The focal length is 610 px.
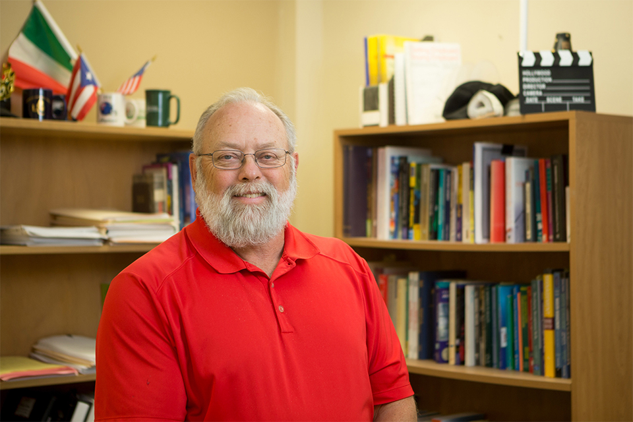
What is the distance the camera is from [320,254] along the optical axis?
154 cm

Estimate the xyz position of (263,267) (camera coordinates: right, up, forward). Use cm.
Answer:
(-13, -13, 146)

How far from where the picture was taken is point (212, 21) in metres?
2.76

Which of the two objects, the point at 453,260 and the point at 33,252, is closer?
the point at 33,252

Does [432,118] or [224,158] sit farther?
[432,118]

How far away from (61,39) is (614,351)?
7.24 ft

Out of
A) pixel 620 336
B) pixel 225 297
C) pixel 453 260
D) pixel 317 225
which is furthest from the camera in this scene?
pixel 317 225

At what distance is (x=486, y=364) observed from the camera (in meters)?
2.11

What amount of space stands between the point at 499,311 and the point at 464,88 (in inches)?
30.1

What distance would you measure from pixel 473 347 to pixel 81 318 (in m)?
1.49

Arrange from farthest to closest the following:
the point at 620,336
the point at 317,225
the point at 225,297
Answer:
the point at 317,225 > the point at 620,336 > the point at 225,297

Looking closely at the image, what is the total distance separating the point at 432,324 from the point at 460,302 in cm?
14

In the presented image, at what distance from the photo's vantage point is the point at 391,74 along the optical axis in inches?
93.0

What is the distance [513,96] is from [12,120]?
1.65 meters

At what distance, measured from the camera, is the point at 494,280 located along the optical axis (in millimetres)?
2381

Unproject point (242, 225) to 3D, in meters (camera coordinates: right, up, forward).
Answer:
(-0.17, -0.03, 1.40)

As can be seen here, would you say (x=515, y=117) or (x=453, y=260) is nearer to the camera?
(x=515, y=117)

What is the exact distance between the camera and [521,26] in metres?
2.22

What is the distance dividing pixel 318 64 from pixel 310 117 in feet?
0.85

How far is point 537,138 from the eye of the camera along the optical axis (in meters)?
2.27

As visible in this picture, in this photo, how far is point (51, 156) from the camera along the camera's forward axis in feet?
7.65

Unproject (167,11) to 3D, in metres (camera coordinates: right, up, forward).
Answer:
(-0.64, 0.85, 2.63)

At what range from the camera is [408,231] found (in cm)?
232
